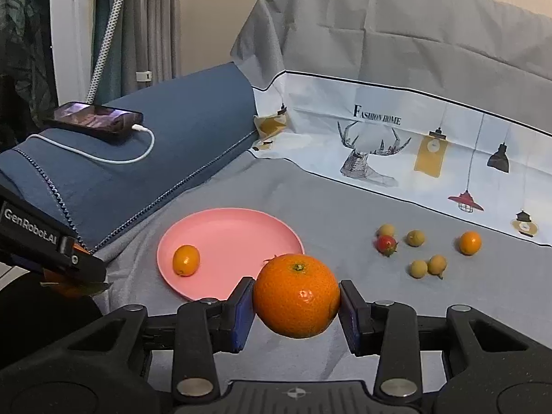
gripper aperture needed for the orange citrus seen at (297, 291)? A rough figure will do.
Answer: 3 cm.
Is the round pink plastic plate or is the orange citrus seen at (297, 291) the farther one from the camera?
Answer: The round pink plastic plate.
